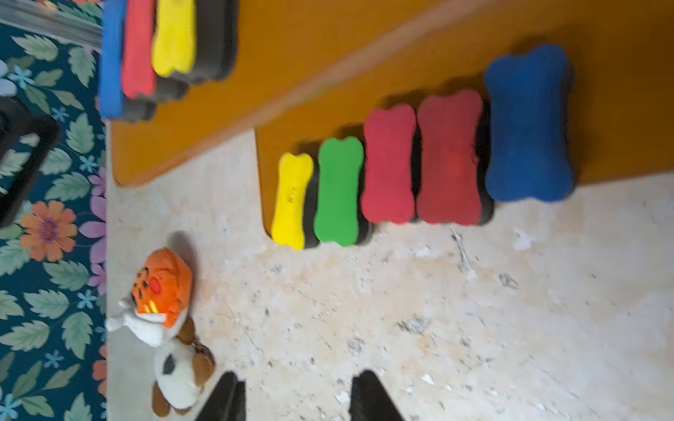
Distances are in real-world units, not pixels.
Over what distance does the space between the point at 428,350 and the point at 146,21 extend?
246 millimetres

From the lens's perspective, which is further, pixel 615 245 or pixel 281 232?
pixel 281 232

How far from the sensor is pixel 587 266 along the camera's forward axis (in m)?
0.205

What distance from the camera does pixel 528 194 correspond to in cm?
19.2

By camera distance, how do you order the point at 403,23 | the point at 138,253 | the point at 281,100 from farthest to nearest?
the point at 138,253
the point at 281,100
the point at 403,23

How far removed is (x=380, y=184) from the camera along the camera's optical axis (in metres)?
0.240

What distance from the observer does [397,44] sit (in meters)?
0.105

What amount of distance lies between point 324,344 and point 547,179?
198mm

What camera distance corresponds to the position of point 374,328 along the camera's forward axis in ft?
0.911

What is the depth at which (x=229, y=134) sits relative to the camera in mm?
155

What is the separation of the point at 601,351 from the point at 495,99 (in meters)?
0.127

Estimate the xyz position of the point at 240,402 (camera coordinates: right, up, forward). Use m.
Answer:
(-0.024, -0.044, 0.089)

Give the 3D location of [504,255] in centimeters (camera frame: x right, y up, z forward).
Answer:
(9.4, -2.3, 22.6)

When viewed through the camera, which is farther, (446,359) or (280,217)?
(280,217)

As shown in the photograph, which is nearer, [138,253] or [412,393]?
[412,393]

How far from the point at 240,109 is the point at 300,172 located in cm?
13.7

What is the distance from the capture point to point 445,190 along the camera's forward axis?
8.49 inches

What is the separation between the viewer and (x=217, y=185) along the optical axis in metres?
0.401

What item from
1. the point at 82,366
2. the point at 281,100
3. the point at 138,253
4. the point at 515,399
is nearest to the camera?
the point at 281,100

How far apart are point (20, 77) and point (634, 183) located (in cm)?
87.9

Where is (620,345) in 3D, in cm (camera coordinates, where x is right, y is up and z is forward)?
(13.2, -5.9, 19.8)

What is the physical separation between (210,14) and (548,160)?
0.548 feet

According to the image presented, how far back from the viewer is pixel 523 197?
193mm
